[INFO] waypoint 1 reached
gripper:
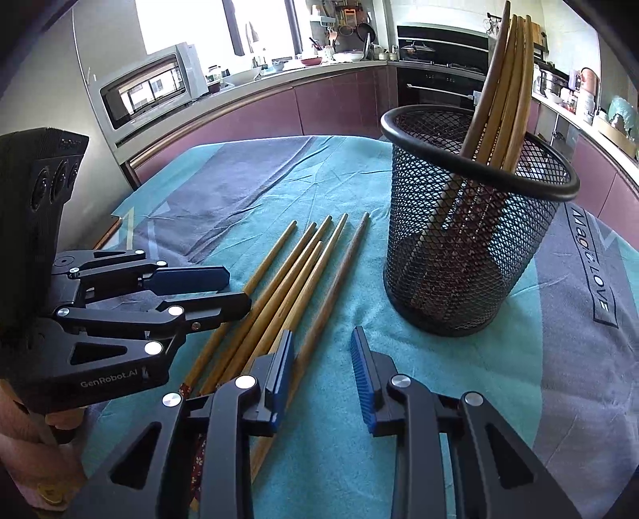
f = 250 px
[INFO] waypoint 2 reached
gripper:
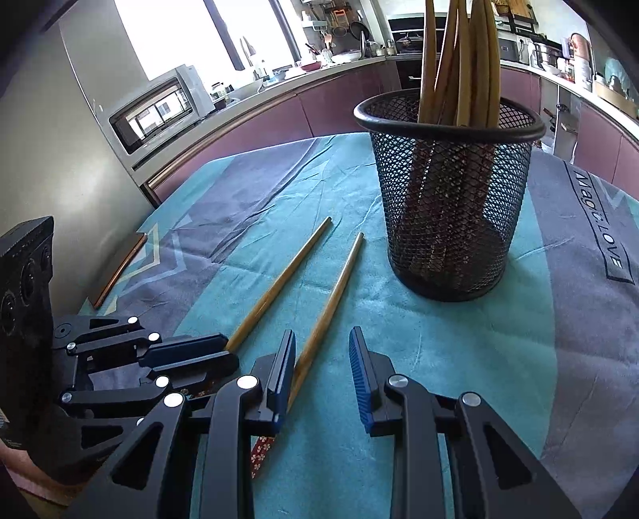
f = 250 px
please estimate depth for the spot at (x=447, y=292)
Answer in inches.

4.5in.

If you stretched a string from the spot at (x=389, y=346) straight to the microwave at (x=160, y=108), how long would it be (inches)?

35.6in.

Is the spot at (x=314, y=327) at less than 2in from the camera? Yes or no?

No.

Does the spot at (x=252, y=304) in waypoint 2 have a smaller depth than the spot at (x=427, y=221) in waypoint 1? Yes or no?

No.

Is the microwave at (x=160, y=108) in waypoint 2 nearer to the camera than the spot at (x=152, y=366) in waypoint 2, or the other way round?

The spot at (x=152, y=366) in waypoint 2.

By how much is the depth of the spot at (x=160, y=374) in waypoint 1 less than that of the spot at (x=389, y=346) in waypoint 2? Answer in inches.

1.7in.

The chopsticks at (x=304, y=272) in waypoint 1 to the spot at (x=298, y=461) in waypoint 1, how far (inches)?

4.1in.

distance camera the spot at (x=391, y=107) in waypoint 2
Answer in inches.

4.0in.

